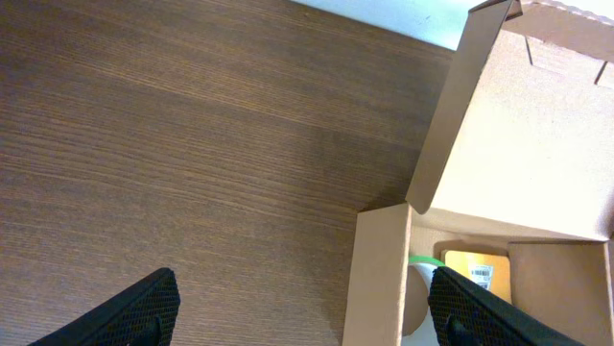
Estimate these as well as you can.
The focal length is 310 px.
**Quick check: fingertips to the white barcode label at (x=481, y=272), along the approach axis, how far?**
7.0 inches

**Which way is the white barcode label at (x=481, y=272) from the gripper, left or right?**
right

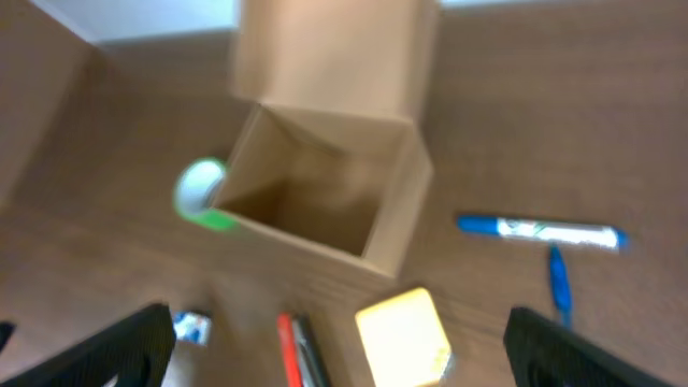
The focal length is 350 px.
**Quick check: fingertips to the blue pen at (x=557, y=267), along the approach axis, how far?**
7.3 inches

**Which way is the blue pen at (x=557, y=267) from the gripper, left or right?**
right

